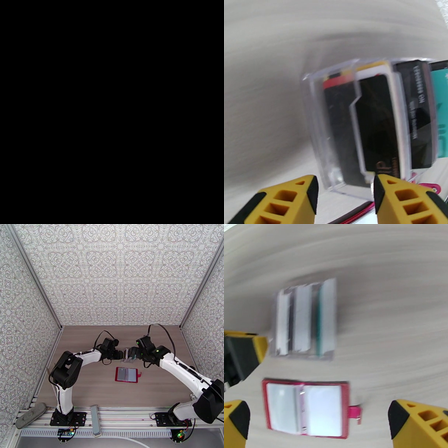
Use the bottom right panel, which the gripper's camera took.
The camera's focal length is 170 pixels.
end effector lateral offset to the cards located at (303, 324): left by 2.5 cm
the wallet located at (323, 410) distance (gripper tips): 18.2 cm
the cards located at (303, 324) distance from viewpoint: 20.5 cm
